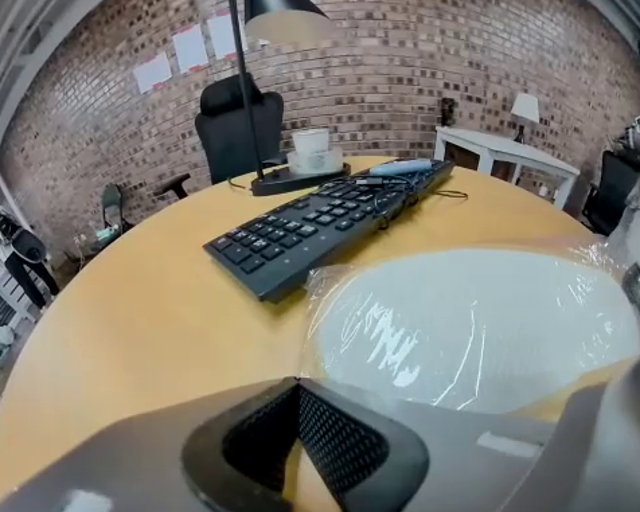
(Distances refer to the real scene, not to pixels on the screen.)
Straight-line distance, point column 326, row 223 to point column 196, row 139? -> 1675 mm
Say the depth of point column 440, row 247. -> 199 mm
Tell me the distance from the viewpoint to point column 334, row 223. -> 192 mm
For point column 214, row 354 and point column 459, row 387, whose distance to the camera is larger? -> Point column 214, row 354
